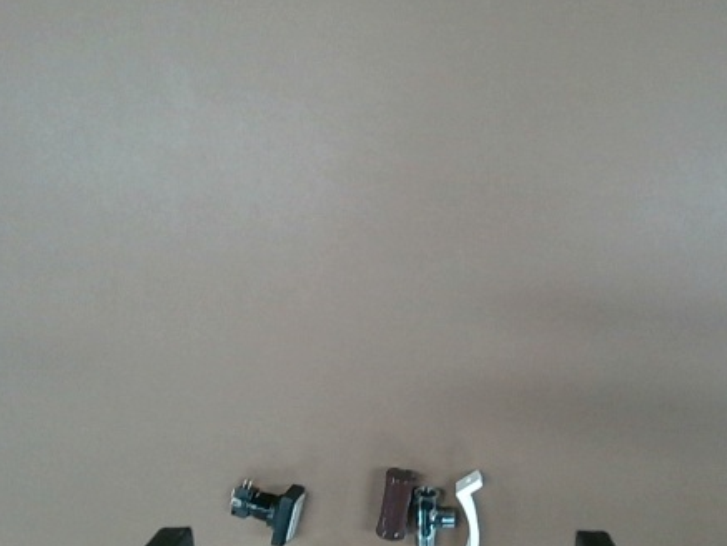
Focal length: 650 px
What's the depth of the point at (551, 307) in this frame? (in mm) Digits only.
579
Tell me how far into the scene the point at (142, 72) sits, measured from the camera. (in mm) Digits only.
583
How far off is the point at (376, 152) from whoever took this picture? (in mm) Digits only.
577
Give an estimate of the distance between the point at (142, 72) and the point at (198, 52). (in mm) Digits only.
52
How far is the point at (551, 307) away from the point at (538, 298)? (in mm) Digits only.
15
